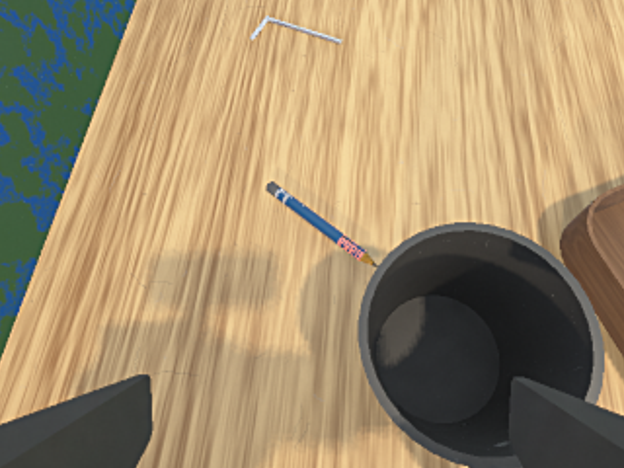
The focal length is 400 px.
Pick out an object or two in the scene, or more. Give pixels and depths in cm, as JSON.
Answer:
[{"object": "mug", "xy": [474, 355], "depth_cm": 22.1}, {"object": "hex key", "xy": [295, 30], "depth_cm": 33.8}, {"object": "pen", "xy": [318, 223], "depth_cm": 26.2}]

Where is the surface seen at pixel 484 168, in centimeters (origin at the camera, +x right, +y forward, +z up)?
(11.9, 26.3, 4.5)

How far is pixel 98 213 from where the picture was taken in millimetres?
306

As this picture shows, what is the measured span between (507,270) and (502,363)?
3.36 inches

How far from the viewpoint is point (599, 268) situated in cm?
20.0

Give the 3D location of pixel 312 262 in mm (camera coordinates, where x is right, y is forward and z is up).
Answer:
(2, 262, -18)

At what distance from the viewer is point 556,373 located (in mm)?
139

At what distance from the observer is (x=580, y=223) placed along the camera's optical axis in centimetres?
21.1

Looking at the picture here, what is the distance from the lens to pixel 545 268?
0.429 ft

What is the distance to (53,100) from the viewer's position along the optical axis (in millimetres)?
581

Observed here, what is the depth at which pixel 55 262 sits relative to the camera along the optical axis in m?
0.297

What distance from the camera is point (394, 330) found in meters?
0.234
